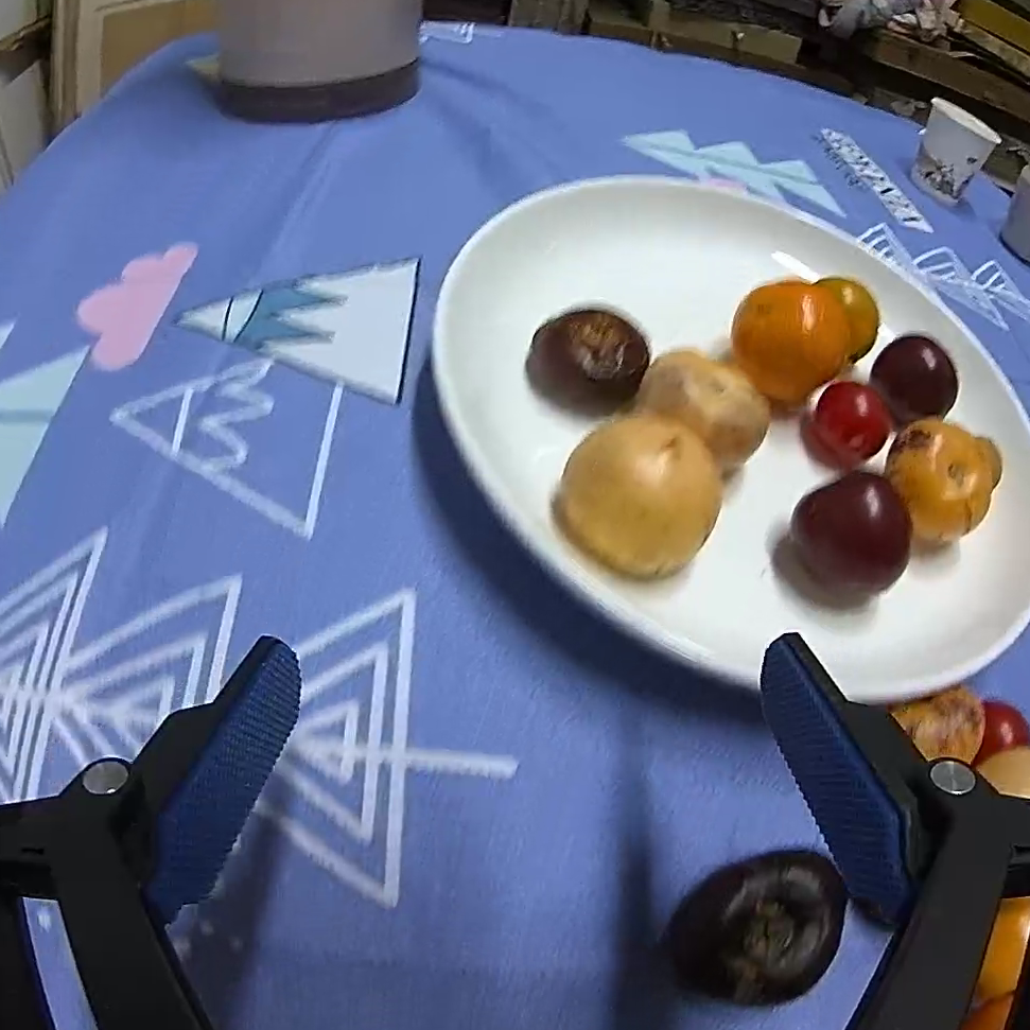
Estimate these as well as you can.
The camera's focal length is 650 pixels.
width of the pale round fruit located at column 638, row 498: 1.8in
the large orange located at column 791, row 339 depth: 8.9in
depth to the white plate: 11.6in
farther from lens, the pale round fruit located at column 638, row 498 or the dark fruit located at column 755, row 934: The pale round fruit
